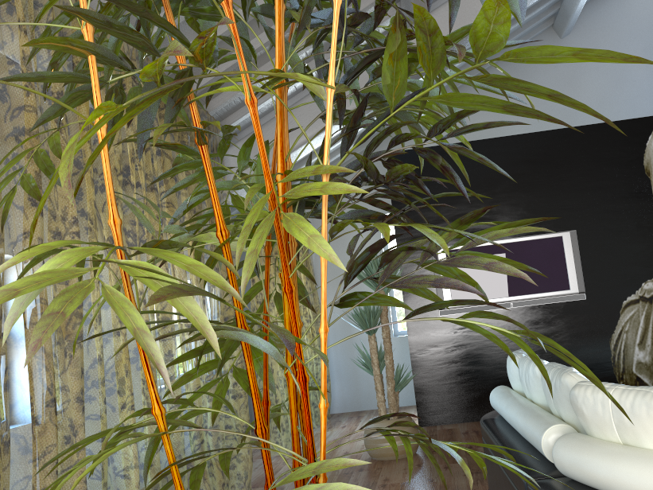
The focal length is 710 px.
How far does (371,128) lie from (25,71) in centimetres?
1025

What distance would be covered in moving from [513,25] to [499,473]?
5.91 metres

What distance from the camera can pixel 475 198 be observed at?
6.60 meters

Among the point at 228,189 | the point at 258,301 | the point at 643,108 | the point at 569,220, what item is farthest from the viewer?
the point at 258,301

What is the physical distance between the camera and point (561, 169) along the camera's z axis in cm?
651

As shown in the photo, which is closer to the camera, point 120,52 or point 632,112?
point 120,52

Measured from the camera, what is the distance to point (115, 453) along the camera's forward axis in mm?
6658

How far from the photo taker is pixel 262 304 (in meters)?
1.43

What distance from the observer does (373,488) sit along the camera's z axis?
14.2 feet

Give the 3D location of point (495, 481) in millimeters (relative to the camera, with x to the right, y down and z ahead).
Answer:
(685, 957, 2829)

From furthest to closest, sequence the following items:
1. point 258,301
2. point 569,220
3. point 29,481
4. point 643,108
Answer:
point 258,301 → point 643,108 → point 569,220 → point 29,481

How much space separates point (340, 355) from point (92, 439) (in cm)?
735

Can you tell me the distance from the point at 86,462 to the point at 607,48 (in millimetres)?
8523

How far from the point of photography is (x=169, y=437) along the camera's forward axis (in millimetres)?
1019

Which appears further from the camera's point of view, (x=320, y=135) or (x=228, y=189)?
(x=320, y=135)

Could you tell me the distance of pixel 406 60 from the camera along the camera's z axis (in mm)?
719

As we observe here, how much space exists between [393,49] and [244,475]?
11.2 metres

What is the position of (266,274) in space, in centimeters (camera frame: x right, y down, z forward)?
(-10, 5, 123)

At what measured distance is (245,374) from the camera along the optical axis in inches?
54.2

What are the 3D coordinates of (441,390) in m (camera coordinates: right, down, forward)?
(1.06, 1.34, 6.48)

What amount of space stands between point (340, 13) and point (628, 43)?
8188 mm

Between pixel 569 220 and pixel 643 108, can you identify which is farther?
pixel 643 108

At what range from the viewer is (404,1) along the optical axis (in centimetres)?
512
